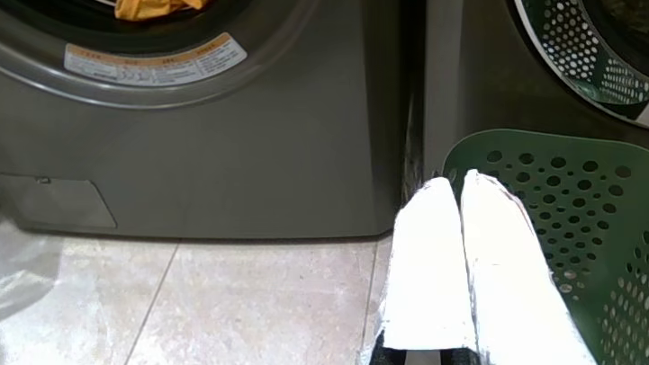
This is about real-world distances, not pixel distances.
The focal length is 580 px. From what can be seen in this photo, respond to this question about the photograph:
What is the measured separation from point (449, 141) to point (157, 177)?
44.0 centimetres

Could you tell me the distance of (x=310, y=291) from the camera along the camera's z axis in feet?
3.057

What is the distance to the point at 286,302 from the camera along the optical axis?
3.026 feet

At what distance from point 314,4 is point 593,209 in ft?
1.427

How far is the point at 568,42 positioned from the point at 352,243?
1.646 feet

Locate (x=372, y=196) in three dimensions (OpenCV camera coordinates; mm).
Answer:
(77, 21, 906)

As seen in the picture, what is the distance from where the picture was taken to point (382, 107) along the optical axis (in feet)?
2.618

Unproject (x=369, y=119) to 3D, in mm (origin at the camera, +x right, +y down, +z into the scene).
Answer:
(65, -87, 804)

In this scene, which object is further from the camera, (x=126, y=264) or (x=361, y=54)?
(x=126, y=264)

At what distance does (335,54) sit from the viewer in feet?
2.422

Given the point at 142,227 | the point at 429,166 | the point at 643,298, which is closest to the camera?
the point at 643,298

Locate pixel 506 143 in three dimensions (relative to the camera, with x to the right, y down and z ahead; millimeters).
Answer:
(224, -49, 696)

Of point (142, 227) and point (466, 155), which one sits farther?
point (142, 227)

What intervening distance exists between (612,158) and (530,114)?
117 millimetres

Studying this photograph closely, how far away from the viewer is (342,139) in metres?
0.831

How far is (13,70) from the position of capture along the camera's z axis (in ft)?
2.705

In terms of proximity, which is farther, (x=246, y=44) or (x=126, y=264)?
(x=126, y=264)

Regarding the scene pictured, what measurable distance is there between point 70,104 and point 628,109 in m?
0.723

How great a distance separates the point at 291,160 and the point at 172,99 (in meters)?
0.178

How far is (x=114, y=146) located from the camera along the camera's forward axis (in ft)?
2.907

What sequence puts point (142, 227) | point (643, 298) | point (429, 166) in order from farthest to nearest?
point (142, 227) > point (429, 166) > point (643, 298)

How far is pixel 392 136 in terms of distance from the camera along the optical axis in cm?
84.1

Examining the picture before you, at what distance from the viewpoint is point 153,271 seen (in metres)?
0.999
